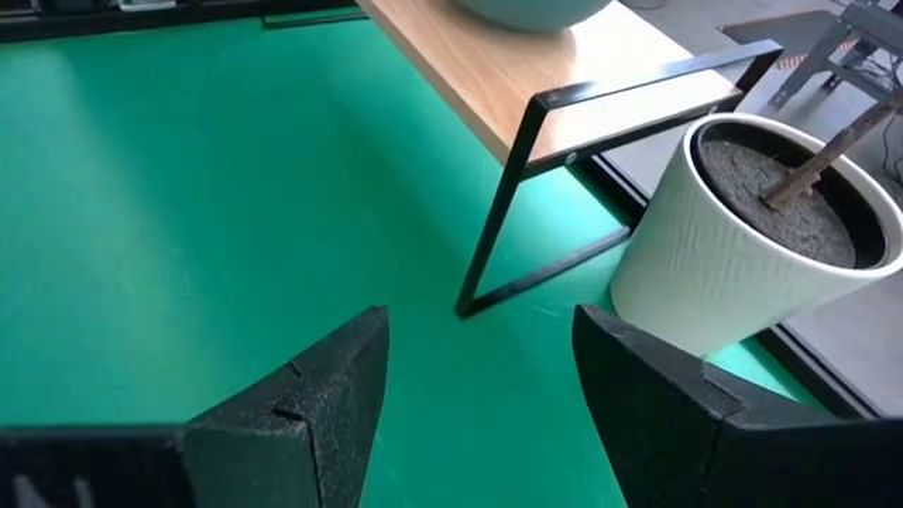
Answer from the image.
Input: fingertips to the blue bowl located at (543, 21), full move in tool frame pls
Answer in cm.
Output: 4.5 centimeters right, then 9.0 centimeters up, then 20.4 centimeters forward.
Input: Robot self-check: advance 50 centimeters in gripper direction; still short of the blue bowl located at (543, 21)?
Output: No.
